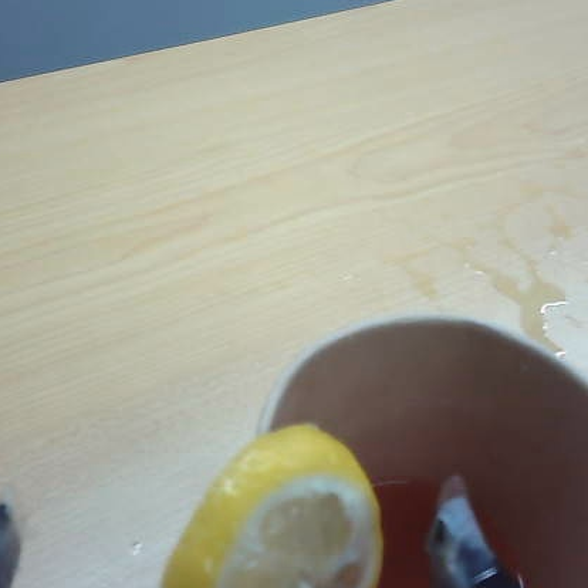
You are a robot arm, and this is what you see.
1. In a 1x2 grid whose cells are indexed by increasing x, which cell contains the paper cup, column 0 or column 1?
column 1
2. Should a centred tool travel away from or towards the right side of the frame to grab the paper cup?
towards
